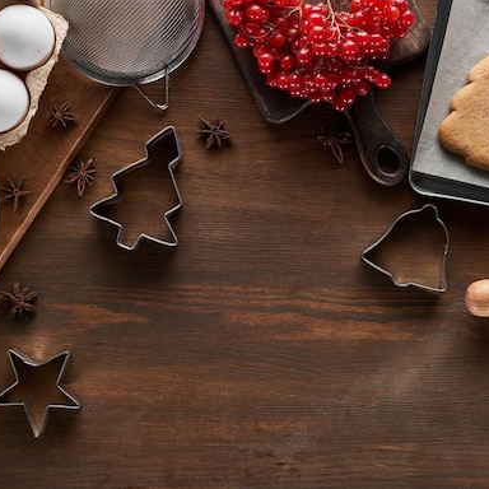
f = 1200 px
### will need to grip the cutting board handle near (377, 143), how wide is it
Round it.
3 centimeters.

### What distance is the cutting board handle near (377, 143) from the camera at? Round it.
87 centimeters.

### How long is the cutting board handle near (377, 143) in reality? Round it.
7 centimeters.

